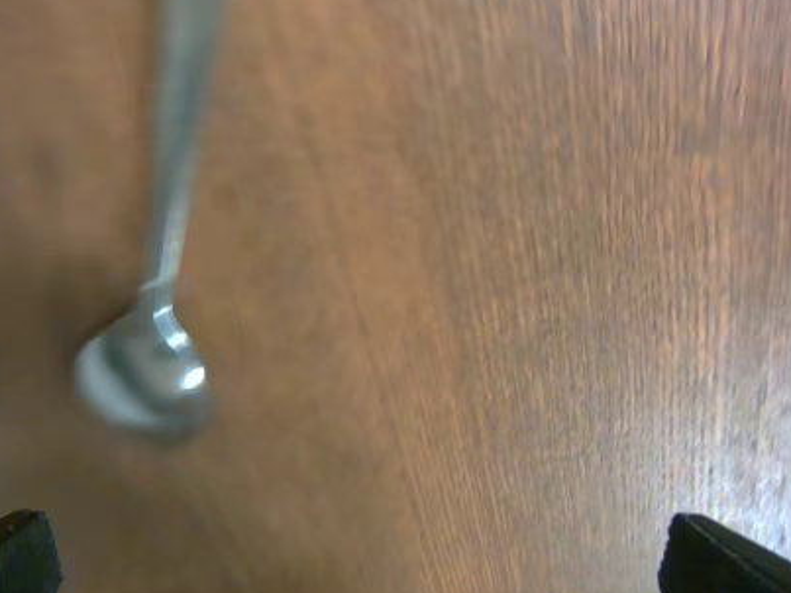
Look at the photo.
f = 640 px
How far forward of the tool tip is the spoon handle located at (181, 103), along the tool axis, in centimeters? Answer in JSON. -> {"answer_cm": 10.7}
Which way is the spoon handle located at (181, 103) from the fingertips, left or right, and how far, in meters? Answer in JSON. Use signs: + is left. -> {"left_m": 0.046}
